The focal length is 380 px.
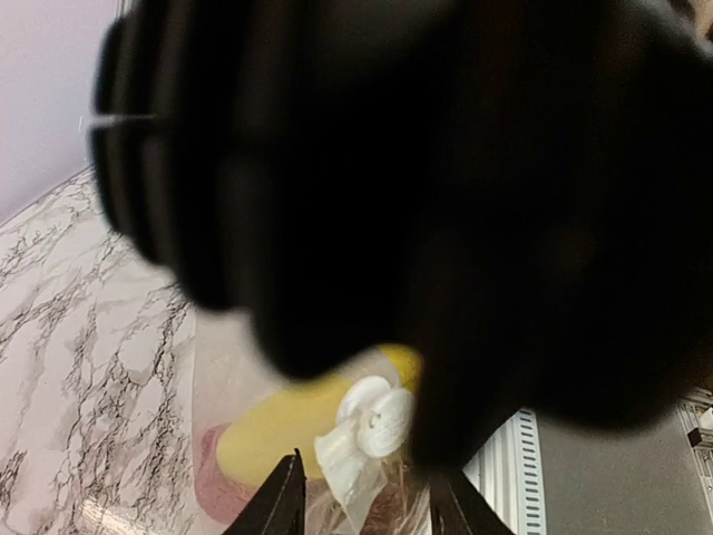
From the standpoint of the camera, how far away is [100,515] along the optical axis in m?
0.218

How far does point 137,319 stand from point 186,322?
61 millimetres

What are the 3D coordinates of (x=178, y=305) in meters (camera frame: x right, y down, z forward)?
(-0.224, 0.037, 0.418)

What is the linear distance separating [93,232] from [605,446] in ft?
2.633

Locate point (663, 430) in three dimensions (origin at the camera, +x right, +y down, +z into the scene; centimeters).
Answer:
(50.4, 26.1, 45.6)

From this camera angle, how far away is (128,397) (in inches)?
12.23

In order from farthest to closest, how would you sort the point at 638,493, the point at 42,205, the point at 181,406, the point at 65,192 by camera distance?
the point at 65,192
the point at 42,205
the point at 638,493
the point at 181,406

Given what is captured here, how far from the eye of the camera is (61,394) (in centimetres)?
28.2

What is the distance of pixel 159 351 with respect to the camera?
14.28 inches

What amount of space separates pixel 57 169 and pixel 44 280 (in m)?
0.291

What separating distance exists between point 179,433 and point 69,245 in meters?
0.339

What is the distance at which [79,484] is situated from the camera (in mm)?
229

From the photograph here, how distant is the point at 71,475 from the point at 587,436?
1.962 feet

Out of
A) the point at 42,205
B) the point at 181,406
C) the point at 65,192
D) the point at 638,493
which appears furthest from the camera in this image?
the point at 65,192

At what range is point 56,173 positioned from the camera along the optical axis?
51.8 centimetres

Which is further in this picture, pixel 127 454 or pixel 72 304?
pixel 72 304

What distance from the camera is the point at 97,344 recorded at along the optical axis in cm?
33.8

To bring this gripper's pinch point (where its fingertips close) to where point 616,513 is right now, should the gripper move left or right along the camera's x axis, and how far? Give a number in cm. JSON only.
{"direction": "right", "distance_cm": 31.6}

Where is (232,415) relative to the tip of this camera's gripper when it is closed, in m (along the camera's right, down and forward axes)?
(-0.130, 0.084, 0.244)

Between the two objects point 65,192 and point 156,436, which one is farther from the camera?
point 65,192

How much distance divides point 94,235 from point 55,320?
0.547 feet

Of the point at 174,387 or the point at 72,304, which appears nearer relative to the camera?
the point at 174,387

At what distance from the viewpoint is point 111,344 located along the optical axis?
346mm

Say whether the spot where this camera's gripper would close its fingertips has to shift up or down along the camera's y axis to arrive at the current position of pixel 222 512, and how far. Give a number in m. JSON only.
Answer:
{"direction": "down", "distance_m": 0.149}

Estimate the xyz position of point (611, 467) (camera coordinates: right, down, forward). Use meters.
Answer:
(0.334, 0.259, 0.386)

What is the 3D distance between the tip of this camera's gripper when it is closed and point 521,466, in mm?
371

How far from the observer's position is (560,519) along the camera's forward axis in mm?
320
